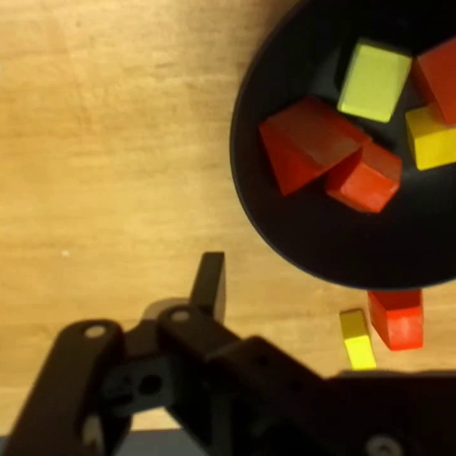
Estimate the pale yellow-green block's real width, not how big it looks in the image. In metres, please. Round it. Digits only.
0.03
Can you tell how far the yellow cube is from the camera in metres? Round it. Digits only.
0.25
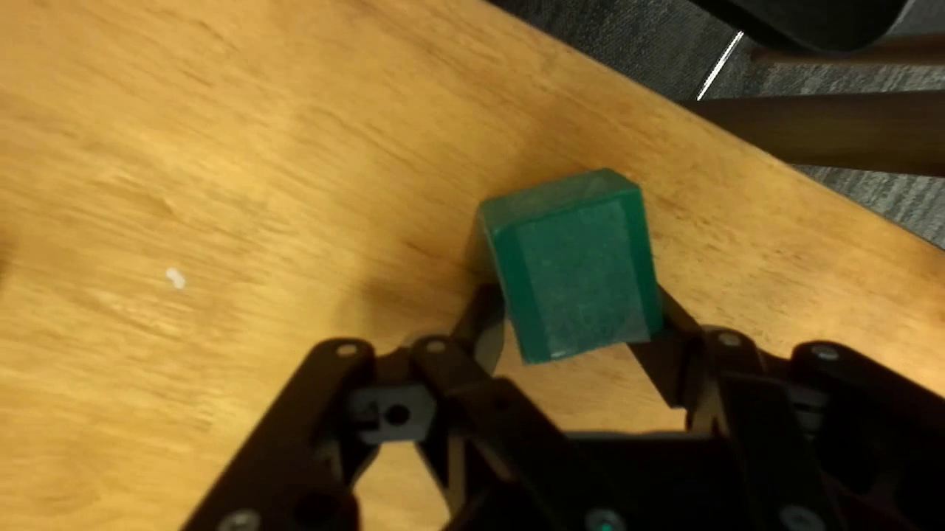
Estimate the green block's real width, not how big it looks in the image. In metres, please. Round it. Digits only.
0.04
Can you tell how far the green block is from the camera in metres? Round it. Digits only.
0.14
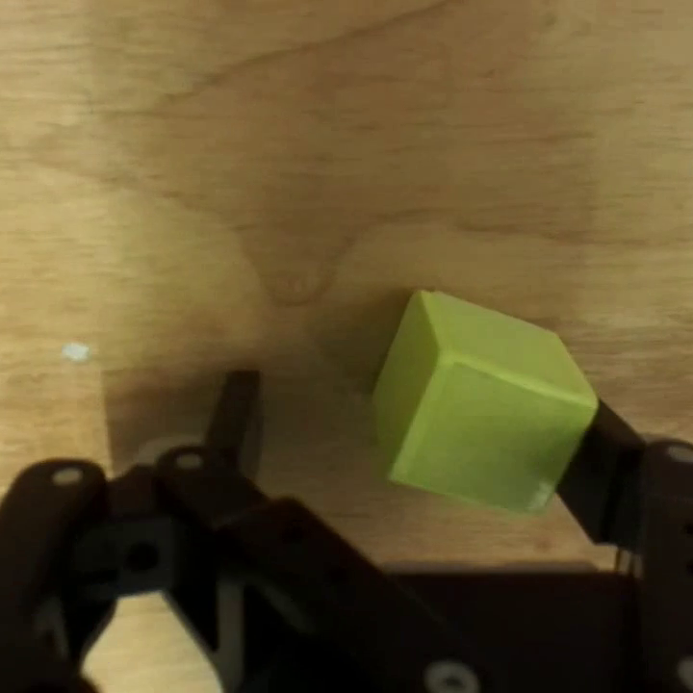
Estimate the yellow-green block's real width, not how big it looks in the image. In metres, please. Round it. Digits only.
0.04
Can you tell how far the yellow-green block is from the camera in metres? Round it. Digits only.
0.13
